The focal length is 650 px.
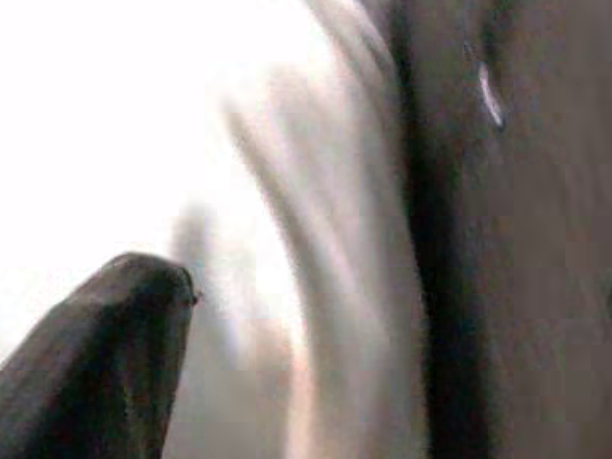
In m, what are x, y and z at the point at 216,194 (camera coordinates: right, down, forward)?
(-0.020, -0.008, 0.151)

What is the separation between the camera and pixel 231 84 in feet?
0.589

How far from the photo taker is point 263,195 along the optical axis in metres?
0.152

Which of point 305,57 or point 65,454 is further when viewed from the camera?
point 305,57

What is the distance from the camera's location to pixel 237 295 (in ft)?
0.471

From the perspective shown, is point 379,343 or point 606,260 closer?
point 606,260

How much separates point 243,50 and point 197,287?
85 mm

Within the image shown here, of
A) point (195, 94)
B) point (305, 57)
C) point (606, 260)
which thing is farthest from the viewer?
point (305, 57)

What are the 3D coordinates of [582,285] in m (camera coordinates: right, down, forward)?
(0.055, 0.011, 0.127)

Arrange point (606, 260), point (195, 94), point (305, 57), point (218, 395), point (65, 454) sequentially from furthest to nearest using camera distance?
point (305, 57), point (195, 94), point (218, 395), point (606, 260), point (65, 454)

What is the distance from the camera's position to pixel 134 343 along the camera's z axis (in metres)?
0.080

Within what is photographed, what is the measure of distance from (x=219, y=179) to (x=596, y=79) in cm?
8.4

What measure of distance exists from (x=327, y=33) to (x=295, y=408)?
133mm

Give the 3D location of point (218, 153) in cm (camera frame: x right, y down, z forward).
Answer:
(-2.0, -1.8, 15.7)

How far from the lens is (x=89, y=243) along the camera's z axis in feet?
0.473

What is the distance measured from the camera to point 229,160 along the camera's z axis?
15.6 cm

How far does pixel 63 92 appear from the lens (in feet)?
0.557

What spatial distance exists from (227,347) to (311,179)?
1.97 inches

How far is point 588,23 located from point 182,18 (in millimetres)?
124

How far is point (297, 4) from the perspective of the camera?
0.239m

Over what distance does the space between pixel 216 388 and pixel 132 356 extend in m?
0.064

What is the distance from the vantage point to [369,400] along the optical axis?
0.491ft

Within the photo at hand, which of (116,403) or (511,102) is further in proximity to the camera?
(511,102)
